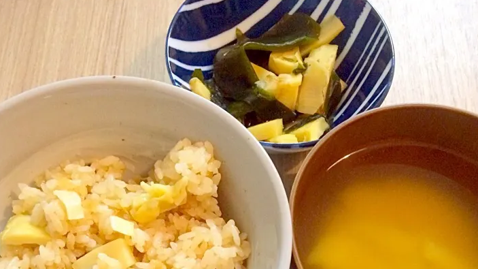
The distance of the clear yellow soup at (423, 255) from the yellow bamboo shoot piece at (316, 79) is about 9.3 centimeters.
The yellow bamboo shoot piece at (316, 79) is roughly 1.3 centimeters across.
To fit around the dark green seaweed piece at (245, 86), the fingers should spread 2.1 centimeters.
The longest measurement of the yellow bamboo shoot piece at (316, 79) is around 3.3 centimeters.
